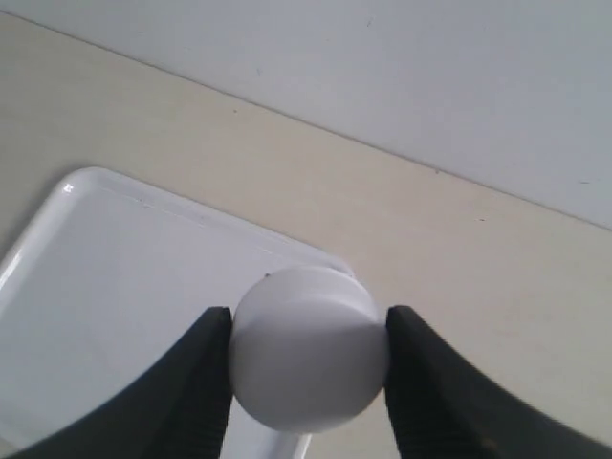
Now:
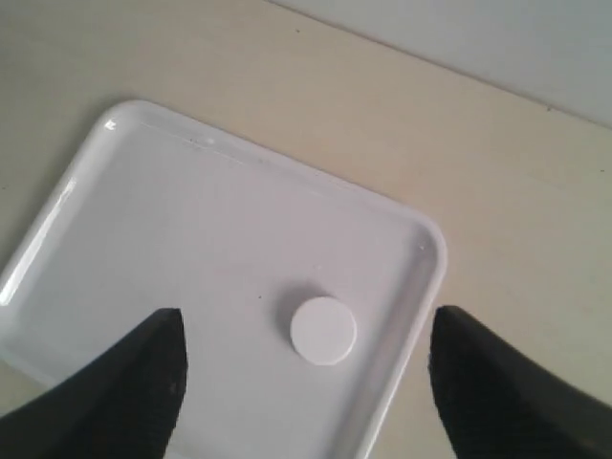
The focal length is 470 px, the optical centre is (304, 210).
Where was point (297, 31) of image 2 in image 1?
[235, 110]
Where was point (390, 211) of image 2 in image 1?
[311, 257]
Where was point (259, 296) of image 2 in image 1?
hidden
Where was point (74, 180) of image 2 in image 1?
[30, 239]
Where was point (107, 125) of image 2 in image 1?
[65, 189]
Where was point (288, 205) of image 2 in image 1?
[224, 254]
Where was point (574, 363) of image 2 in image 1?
hidden
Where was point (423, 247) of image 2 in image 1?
hidden
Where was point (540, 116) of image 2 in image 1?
[431, 177]
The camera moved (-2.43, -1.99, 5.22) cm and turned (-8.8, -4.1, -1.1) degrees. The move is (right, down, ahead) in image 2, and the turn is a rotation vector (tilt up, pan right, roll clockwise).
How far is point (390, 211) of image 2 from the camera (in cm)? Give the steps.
Match in image 1: (311, 257)
Lens distortion: small
With the camera's turn undone = (311, 257) rotated by (8.8, 4.1, 1.1) degrees = (345, 185)
Shift in x = 345 - 390 = -45 px
Pixels from centre = 345 - 304 = 41 px
Depth = (focal length * move right - pixels from centre * move ahead) / shift = (470 * (-2.43) - 41 * 5.22) / (-45) = (-1142.1 - 214.02) / (-45) = -1356.12 / (-45) = 30.1 cm
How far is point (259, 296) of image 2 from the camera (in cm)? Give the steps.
Match in image 1: hidden, so can't triangulate
Estimated depth: about 30.1 cm
